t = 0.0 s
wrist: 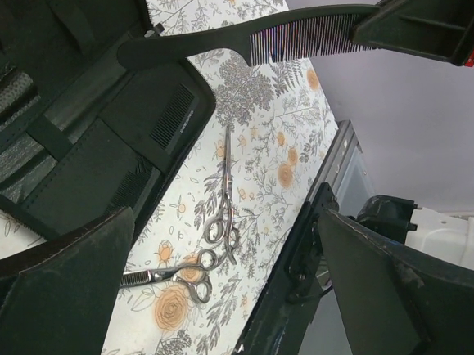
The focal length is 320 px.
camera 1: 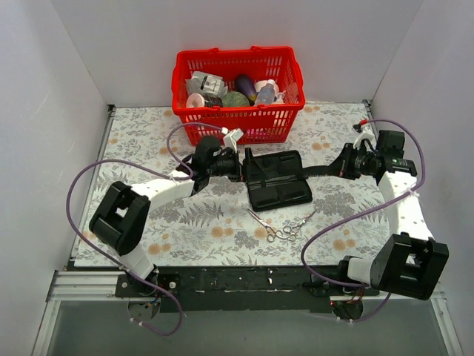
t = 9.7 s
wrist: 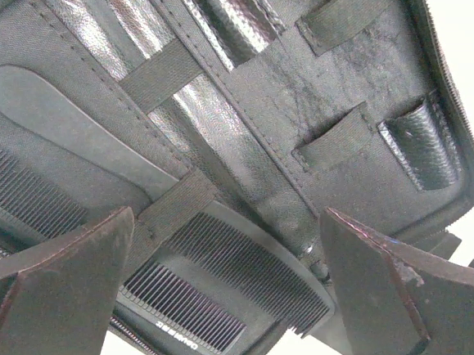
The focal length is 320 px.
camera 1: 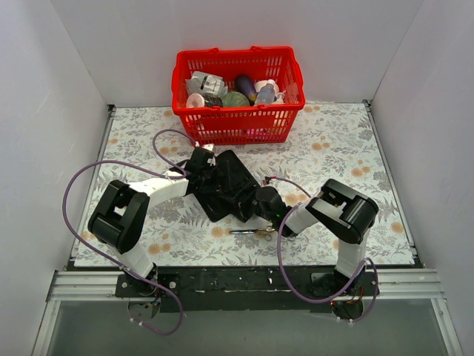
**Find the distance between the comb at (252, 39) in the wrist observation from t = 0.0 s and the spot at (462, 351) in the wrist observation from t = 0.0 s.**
0.214m

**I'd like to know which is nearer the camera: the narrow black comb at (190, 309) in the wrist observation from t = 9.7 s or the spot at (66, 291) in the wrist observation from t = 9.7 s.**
the spot at (66, 291) in the wrist observation from t = 9.7 s

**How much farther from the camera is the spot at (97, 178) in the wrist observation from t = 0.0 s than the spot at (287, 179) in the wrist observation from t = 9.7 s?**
0.088m

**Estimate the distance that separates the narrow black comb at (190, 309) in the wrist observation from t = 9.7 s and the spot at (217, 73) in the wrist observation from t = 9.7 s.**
0.123m

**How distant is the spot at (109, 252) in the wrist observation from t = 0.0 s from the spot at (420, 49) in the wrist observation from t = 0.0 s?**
0.262m

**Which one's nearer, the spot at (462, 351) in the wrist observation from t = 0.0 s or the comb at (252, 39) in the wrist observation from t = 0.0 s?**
the spot at (462, 351) in the wrist observation from t = 0.0 s

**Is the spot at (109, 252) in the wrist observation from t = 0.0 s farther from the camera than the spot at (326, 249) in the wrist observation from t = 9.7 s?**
no

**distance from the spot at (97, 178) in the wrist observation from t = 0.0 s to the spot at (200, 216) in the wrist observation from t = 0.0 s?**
0.125m

